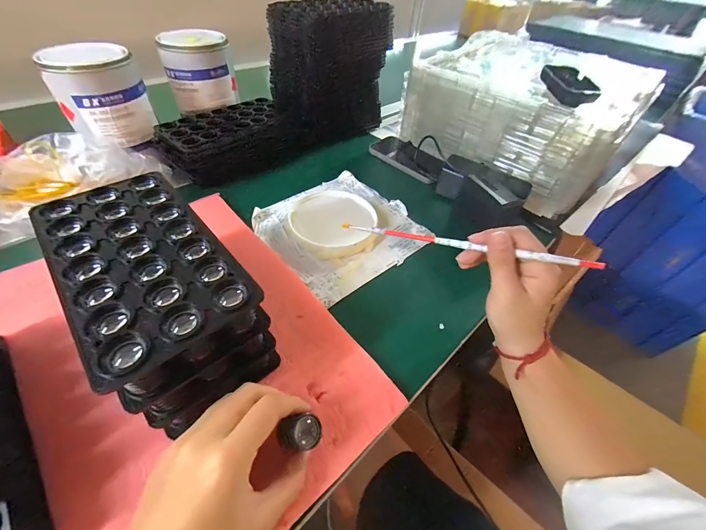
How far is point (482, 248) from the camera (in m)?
0.29
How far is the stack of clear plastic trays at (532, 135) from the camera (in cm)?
56.0
